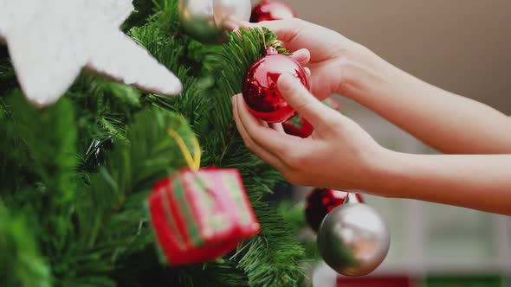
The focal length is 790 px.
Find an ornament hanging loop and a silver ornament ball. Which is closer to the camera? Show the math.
Ornament hanging loop: pixel (186, 152), depth ≈ 49.2 cm
Silver ornament ball: pixel (353, 239), depth ≈ 70.6 cm
Depths: 49.2 < 70.6
Answer: ornament hanging loop
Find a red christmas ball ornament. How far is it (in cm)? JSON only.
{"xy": [268, 86], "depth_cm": 61.4}
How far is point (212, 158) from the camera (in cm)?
65.3
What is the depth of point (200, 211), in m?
0.470
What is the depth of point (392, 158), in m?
0.642
